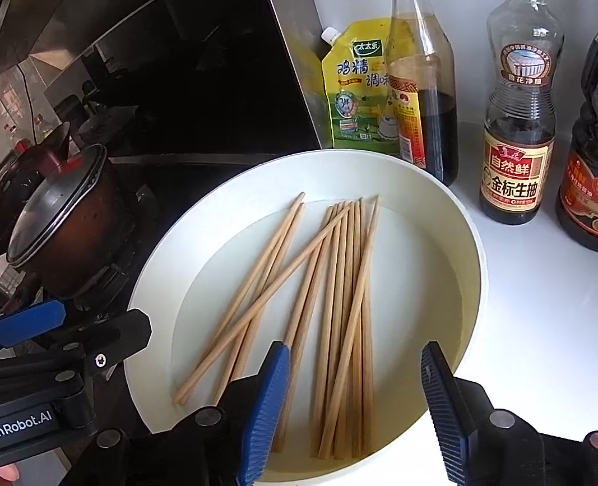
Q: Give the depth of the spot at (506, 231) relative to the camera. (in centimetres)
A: around 29.2 cm
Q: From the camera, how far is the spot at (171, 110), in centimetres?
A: around 53.5 cm
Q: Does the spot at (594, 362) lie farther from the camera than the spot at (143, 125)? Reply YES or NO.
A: NO
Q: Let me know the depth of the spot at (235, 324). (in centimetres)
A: around 29.7 cm
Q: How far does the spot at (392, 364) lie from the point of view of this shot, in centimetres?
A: around 22.7 cm
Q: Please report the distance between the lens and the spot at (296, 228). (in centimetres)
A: around 34.8 cm
